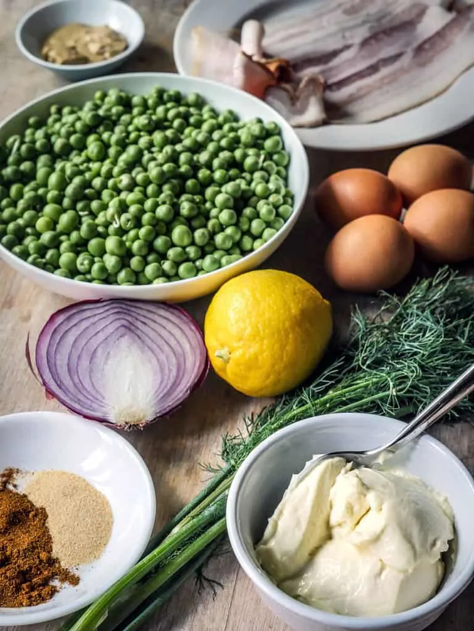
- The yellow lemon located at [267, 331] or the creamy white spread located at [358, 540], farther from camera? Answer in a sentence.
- Between the yellow lemon located at [267, 331] and the creamy white spread located at [358, 540], the object deeper in the scene is the yellow lemon.
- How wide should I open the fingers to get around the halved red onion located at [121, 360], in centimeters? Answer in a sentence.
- Measured across, the halved red onion located at [121, 360] comes to 8.7 cm.
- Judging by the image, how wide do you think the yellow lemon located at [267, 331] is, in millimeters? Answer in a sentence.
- The width across the yellow lemon located at [267, 331] works out to 63 mm.
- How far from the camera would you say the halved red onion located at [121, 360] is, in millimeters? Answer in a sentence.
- The distance between the lens and the halved red onion located at [121, 360] is 539 mm.
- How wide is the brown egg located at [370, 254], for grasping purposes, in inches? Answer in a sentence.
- The real width of the brown egg located at [370, 254] is roughly 1.9 in.
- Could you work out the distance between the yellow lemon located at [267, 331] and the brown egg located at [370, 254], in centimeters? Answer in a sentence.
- The distance separating the yellow lemon located at [267, 331] and the brown egg located at [370, 254] is roughly 8.4 cm.
